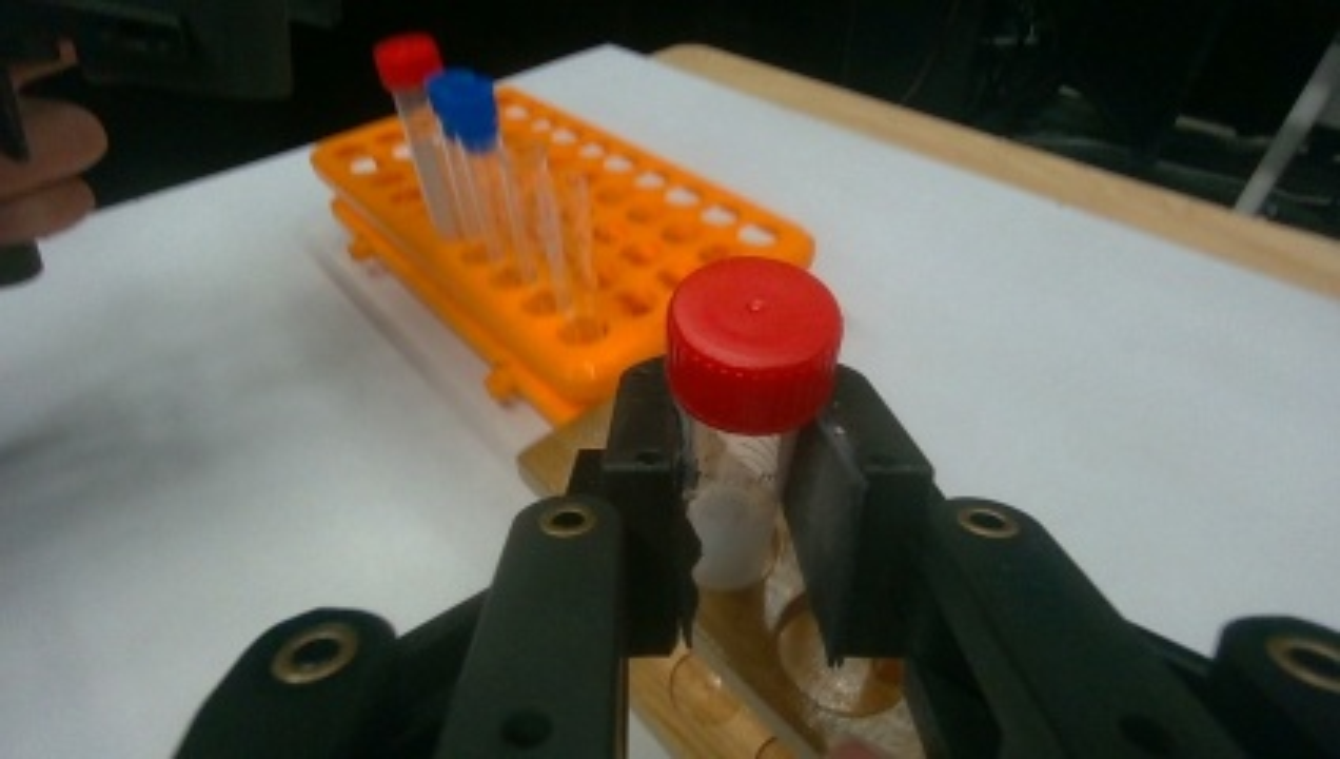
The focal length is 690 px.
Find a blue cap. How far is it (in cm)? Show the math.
Location: (462, 99)
Endpoints: (456, 72), (472, 149)
Apparent size = sqrt((472 - 456)**2 + (149 - 72)**2) = 79 px
Physical size ~ 2.4 cm
Depth = focal length * physical size / apparent size = 690 * 2.4 / 79 = 21.0 cm
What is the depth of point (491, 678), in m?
0.051
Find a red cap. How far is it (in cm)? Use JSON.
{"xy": [756, 317], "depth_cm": 8.1}
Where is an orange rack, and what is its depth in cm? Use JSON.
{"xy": [671, 222], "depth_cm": 28.8}
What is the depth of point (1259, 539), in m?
0.223
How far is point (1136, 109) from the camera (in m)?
1.498
